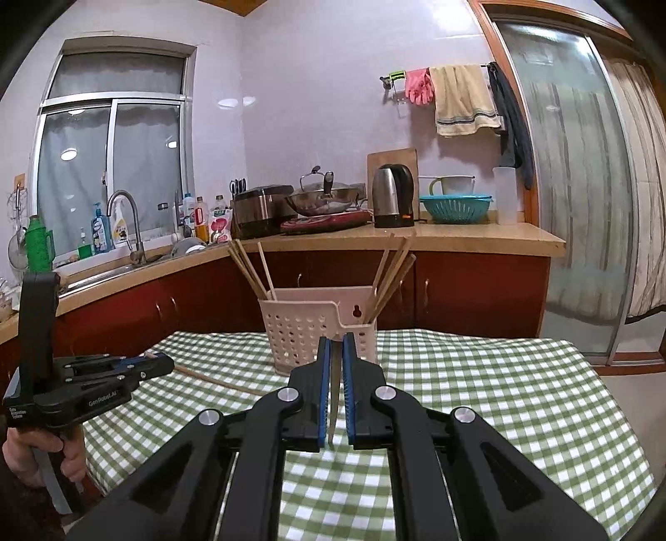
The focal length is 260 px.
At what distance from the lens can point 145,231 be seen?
48.25 inches

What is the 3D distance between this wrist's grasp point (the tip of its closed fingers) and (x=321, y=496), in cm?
20.2

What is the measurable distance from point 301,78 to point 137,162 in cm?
115.8

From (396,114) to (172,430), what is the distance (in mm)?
1396

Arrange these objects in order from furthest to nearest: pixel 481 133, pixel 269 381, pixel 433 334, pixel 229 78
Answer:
pixel 229 78, pixel 481 133, pixel 433 334, pixel 269 381

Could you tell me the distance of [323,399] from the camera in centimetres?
8.1

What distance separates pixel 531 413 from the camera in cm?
23.7

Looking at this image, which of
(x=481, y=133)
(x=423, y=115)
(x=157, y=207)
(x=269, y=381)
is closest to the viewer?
(x=269, y=381)

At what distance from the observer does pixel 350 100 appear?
1122mm

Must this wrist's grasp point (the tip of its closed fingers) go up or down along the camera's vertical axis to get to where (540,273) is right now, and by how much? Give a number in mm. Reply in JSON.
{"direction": "up", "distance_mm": 55}

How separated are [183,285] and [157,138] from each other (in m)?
1.225

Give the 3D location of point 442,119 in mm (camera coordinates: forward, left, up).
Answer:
(875, -467, 699)

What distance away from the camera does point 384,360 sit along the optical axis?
442 millimetres

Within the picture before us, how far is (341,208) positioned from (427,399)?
0.850 metres

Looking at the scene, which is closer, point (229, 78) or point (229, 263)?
point (229, 263)

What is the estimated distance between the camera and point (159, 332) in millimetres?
720

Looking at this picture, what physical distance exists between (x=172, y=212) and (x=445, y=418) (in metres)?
1.650

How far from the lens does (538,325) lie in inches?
19.79

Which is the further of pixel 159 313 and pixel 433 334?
pixel 159 313

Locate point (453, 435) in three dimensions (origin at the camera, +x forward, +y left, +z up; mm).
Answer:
(60, -36, -47)

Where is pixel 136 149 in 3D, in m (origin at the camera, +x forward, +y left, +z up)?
(1.089, 1.262, 0.837)

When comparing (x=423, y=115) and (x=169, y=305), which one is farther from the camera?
(x=423, y=115)

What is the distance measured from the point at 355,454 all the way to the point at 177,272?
2.709 feet

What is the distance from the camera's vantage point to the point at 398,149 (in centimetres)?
109.1

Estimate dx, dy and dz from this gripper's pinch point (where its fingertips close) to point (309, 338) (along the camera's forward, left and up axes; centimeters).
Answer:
(25.7, 4.1, -5.3)

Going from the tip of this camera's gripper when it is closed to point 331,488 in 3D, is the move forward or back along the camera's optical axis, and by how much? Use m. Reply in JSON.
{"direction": "forward", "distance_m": 0.078}

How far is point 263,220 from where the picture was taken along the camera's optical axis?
1091 mm
